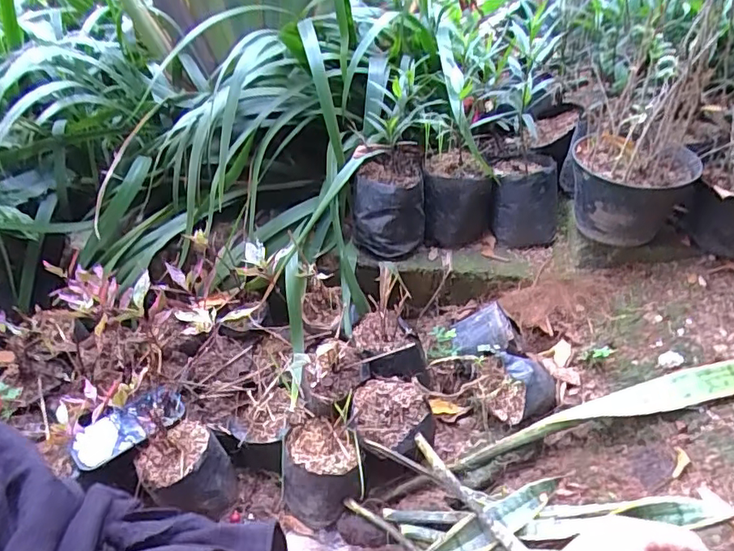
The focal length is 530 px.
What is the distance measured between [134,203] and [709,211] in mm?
979

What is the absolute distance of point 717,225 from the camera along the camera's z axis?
2.647ft

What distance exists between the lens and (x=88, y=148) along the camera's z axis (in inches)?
44.58

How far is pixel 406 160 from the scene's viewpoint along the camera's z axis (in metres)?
0.941

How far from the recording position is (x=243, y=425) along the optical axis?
809mm

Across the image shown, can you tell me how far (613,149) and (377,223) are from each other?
0.386 m

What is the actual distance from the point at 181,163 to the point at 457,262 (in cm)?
52.5

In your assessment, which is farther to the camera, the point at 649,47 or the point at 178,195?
the point at 178,195

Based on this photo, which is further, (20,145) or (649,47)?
(20,145)

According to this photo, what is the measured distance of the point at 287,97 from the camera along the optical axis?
933 millimetres

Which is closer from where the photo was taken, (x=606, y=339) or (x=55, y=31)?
(x=606, y=339)

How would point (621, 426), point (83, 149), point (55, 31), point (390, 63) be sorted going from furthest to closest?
point (55, 31)
point (83, 149)
point (390, 63)
point (621, 426)

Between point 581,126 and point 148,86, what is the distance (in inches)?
32.21

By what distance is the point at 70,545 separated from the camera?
0.229m

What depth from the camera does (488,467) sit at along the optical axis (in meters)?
0.734

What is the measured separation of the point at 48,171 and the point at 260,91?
44.5 centimetres

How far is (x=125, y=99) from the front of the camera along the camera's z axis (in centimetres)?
105.4

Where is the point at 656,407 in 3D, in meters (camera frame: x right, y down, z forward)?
(0.381, 0.173, 0.700)

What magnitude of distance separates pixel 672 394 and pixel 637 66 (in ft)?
1.518

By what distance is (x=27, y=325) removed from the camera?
884mm

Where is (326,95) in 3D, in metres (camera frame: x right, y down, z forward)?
(-0.068, -0.307, 0.906)

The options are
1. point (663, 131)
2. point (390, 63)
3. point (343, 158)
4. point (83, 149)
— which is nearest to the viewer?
point (663, 131)

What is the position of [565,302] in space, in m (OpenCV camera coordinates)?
(0.321, 0.044, 0.859)
